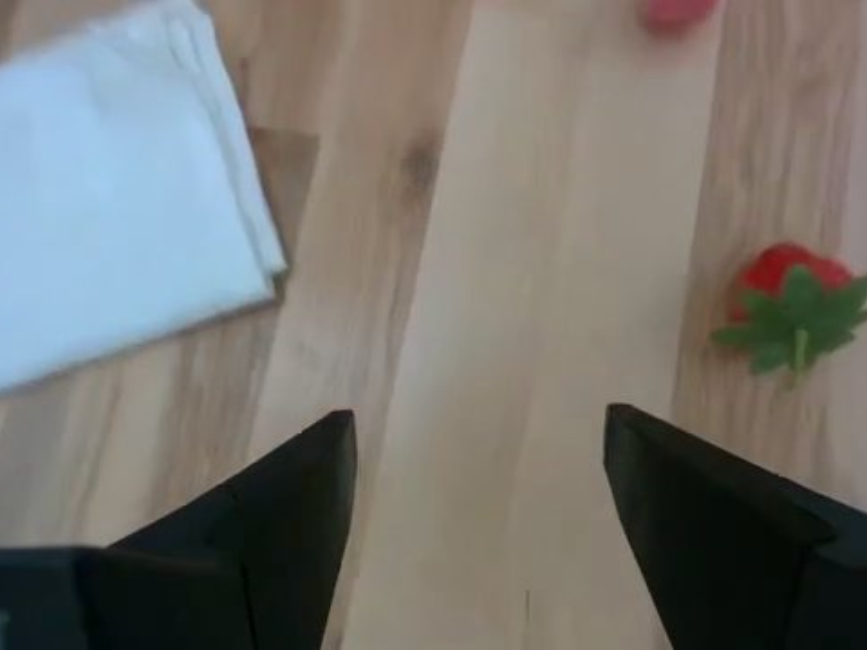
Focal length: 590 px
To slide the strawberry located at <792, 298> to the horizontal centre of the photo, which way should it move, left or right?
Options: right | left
left

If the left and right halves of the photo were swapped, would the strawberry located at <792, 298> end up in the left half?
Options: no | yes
yes

